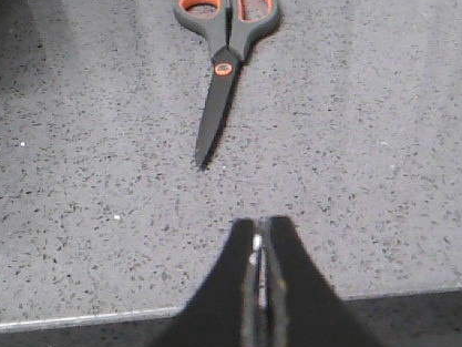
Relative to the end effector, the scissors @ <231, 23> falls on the left.
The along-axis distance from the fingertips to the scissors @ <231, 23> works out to 11.4 in.
